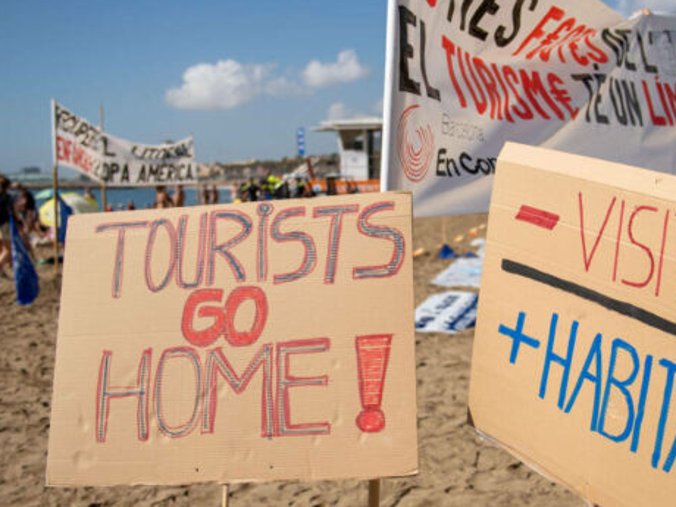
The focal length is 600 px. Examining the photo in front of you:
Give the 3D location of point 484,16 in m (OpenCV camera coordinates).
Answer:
(0.68, -1.09, 2.68)

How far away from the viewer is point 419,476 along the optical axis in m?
3.52

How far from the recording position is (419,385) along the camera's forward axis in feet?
15.9

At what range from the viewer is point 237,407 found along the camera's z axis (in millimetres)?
1800

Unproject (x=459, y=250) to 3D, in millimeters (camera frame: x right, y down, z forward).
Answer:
(2575, -65, 12468)

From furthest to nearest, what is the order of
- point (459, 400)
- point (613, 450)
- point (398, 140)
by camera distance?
point (459, 400)
point (398, 140)
point (613, 450)

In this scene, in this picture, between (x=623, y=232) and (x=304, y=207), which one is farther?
(x=304, y=207)

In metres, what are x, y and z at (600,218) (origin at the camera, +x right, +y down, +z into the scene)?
(0.71, -0.10, 1.55)

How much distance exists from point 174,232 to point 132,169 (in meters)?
10.9

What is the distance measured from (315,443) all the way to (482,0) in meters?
2.05

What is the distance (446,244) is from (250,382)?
415 inches

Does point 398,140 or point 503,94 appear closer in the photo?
point 398,140

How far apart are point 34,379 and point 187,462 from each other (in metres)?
4.52

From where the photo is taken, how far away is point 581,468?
5.11 feet

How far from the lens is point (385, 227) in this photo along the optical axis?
5.67ft

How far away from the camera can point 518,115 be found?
2.99 m

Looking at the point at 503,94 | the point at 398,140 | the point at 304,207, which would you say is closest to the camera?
the point at 304,207

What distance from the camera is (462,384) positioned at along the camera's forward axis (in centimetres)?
494

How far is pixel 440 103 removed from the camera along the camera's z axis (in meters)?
2.58

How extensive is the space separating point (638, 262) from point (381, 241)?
2.30 ft

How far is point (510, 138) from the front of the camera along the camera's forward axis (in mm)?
2975

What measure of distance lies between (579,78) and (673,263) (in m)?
2.21

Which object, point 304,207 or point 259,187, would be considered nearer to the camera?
point 304,207
